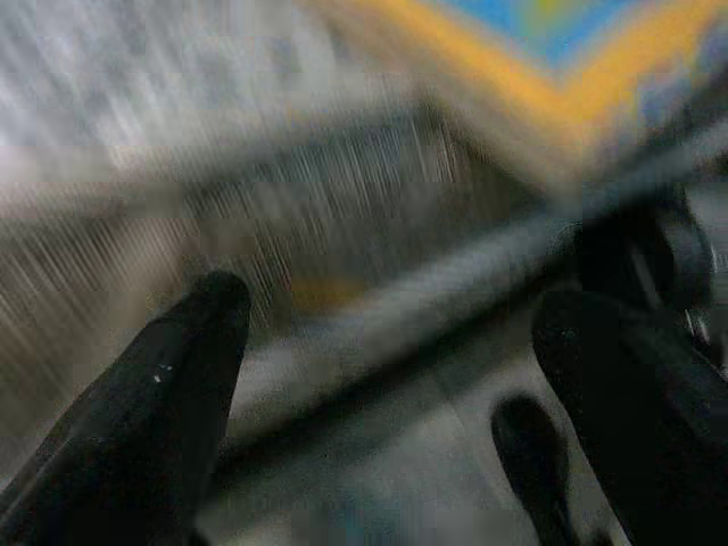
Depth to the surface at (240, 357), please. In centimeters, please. Somewhere near 9.7 cm.
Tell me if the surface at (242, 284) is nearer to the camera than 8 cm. No.
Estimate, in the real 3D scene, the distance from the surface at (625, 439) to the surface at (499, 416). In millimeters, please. Estimated: 500 mm.
